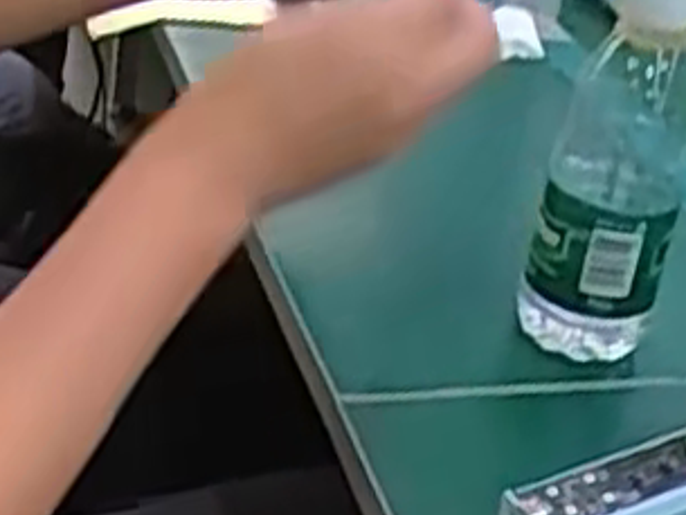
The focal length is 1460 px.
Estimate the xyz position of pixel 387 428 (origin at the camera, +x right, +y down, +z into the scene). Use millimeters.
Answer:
(19, 74, 641)

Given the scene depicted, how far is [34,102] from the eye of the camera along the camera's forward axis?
1.432 meters

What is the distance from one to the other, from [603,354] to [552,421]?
0.052 metres

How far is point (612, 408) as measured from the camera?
26.73 inches

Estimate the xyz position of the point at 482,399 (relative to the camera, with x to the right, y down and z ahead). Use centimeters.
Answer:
(6.1, 6.2, 65.1)

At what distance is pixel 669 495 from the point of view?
55.3 cm

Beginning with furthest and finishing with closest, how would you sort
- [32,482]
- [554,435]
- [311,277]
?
[311,277] > [554,435] > [32,482]

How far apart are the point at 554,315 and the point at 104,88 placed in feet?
4.242

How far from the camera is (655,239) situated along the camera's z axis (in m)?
0.667

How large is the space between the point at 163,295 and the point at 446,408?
0.169m

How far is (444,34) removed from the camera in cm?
59.0

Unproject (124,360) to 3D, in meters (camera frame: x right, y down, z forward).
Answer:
(-0.082, 0.039, 0.544)

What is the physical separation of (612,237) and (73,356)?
256 millimetres

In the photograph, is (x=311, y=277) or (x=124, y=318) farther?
(x=311, y=277)

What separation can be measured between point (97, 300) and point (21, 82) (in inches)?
35.56

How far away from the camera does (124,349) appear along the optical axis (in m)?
0.539

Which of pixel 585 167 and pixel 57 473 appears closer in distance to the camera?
pixel 57 473

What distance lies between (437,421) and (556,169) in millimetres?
134

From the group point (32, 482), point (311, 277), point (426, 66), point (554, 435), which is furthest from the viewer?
point (311, 277)

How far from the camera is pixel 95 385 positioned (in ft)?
1.732

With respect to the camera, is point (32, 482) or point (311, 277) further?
point (311, 277)

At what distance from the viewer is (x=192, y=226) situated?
0.517m

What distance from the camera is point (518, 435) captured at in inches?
26.09
